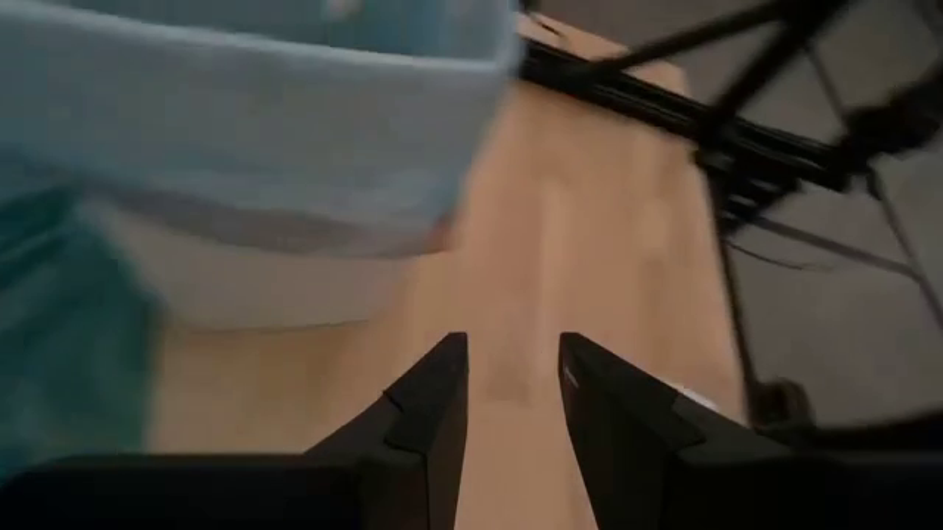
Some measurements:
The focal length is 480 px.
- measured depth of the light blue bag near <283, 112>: 17.5 centimeters.
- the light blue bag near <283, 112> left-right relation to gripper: Left.
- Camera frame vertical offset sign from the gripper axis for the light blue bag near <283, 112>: Up.
